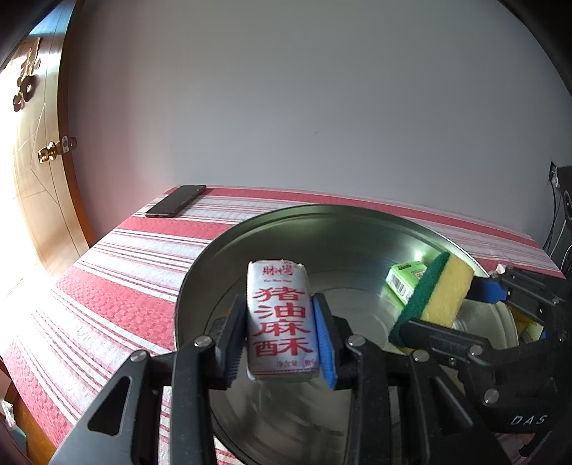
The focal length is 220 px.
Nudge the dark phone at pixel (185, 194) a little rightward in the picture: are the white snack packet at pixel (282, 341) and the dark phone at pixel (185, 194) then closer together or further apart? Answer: Closer together.
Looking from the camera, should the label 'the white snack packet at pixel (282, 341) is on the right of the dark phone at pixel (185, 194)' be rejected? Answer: No.
